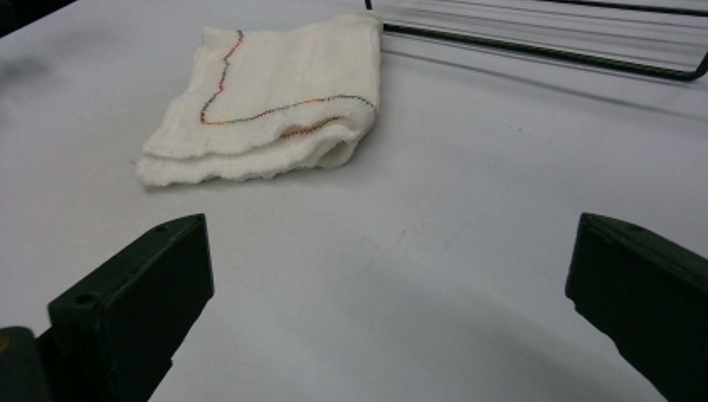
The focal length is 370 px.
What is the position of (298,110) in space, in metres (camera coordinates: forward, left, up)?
(0.199, 0.030, 0.050)

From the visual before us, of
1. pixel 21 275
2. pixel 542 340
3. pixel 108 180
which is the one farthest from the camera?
pixel 108 180

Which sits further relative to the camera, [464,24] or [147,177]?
[464,24]

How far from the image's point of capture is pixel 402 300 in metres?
0.139

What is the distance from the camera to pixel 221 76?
9.66 inches

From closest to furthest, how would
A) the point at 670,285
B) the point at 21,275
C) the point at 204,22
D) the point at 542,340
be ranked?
the point at 670,285 < the point at 542,340 < the point at 21,275 < the point at 204,22

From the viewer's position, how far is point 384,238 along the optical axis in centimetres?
15.8

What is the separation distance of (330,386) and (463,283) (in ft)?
0.197

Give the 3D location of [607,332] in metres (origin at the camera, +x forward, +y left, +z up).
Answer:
(0.077, -0.054, -0.028)

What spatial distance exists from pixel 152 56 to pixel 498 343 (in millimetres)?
364

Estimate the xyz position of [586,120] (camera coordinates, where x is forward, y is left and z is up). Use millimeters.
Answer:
(174, -111, 39)

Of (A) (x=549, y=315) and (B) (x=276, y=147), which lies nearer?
(A) (x=549, y=315)

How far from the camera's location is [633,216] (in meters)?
0.139

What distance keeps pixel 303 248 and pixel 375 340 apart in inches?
2.10

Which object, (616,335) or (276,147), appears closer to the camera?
(616,335)

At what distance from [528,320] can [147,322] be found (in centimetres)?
11.5

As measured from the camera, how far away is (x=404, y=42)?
0.831 ft

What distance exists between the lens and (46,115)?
0.305m

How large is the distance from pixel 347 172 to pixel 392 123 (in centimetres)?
4.1

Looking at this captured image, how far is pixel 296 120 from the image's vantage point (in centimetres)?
19.5

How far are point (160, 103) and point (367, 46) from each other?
0.163 meters

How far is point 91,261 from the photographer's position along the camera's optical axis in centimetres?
18.7

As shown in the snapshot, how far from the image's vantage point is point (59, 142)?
0.893ft
